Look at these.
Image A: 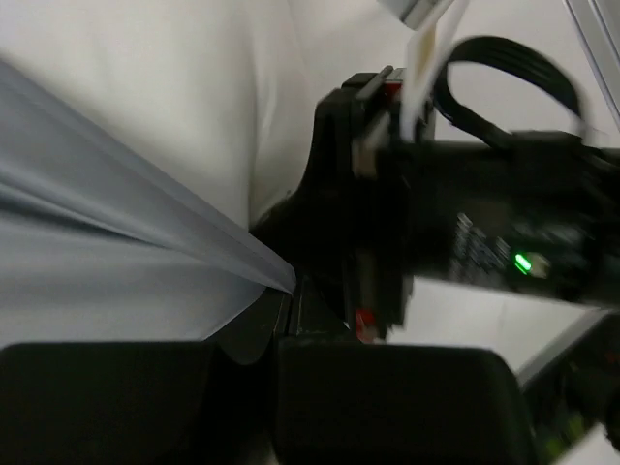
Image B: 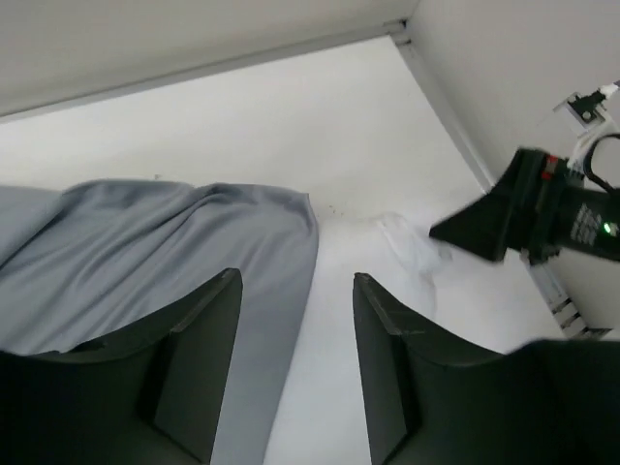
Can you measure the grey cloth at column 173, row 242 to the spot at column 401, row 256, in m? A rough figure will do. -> Close to 0.35 m.
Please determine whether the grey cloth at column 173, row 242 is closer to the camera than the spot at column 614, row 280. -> yes
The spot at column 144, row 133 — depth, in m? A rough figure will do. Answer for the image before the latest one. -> The depth is 0.27 m.
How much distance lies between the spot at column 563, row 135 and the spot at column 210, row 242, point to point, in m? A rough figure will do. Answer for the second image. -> Around 0.60 m, point to point.
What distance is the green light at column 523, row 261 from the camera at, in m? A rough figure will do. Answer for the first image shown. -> Roughly 0.13 m.
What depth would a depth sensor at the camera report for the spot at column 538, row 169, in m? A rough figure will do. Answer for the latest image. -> Roughly 0.31 m.
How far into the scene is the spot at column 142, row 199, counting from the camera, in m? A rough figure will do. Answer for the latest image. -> Its depth is about 0.53 m.
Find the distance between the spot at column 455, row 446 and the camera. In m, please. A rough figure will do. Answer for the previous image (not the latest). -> About 0.03 m from the camera.
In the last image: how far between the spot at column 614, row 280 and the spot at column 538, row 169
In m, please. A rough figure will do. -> Close to 0.48 m.
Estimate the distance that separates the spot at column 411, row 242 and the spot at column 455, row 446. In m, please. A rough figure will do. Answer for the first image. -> Around 0.12 m.
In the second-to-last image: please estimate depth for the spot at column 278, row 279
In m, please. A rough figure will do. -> Maybe 0.12 m.
